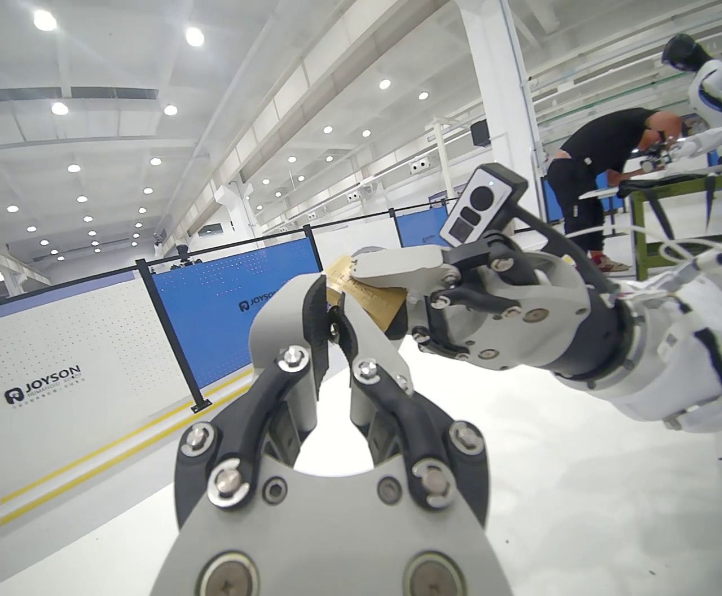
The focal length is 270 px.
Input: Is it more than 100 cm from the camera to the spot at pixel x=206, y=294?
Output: Yes
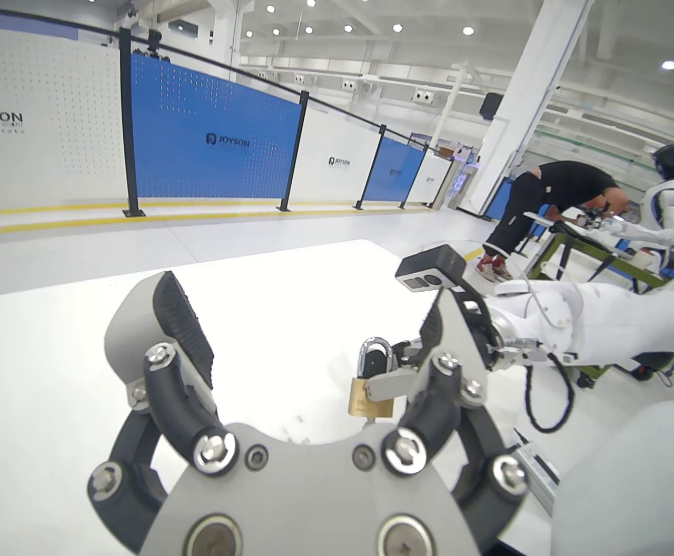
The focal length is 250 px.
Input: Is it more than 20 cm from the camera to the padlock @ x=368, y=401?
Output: Yes
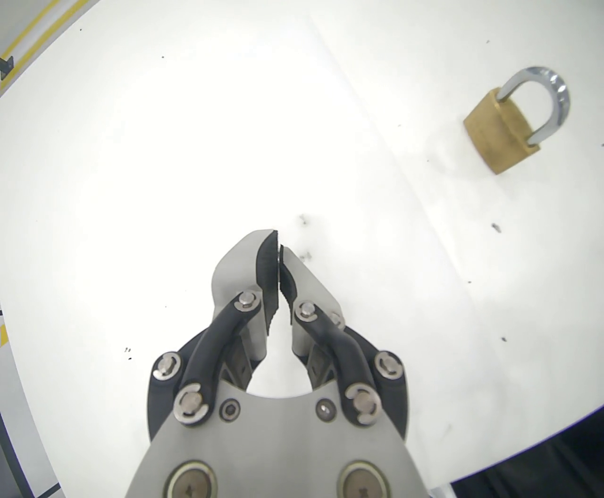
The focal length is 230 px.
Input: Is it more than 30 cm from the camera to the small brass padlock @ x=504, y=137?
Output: No
